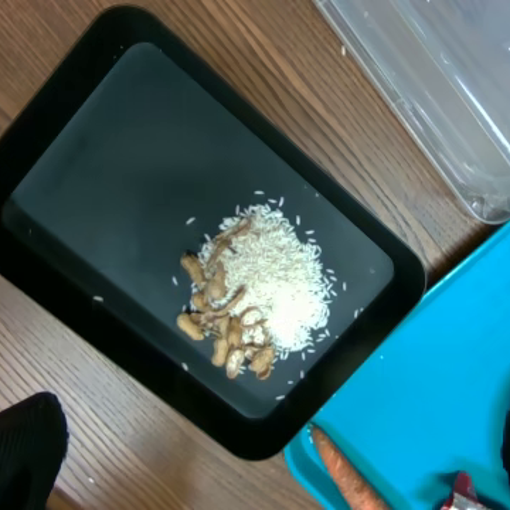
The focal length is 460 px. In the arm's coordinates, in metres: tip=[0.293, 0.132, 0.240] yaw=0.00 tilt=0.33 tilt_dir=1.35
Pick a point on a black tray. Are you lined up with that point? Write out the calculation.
Black tray: at (138, 149)
Going straight down, the gripper lands at: (261, 261)
Offset right in the image ≈ -0.086 m
Offset up in the image ≈ 0.076 m
Image right, in the arm's axes = (cos(yaw), sin(yaw)) = (cos(0.00), sin(0.00)) = (1.000, 0.000)
Image up, in the arm's axes = (-sin(yaw), cos(yaw)) = (0.000, 1.000)
Move = offset right · image right + offset up · image up = -0.086 · (1.000, 0.000) + 0.076 · (0.000, 1.000) = (-0.086, 0.076) m
Goal = tip + move = (0.293, 0.132) + (-0.086, 0.076) = (0.207, 0.208) m
Distance to move = √((-0.086)² + 0.076²) = 0.115 m
Lined up (within 0.02 m)? 0.115 ≥ 0.02, so no
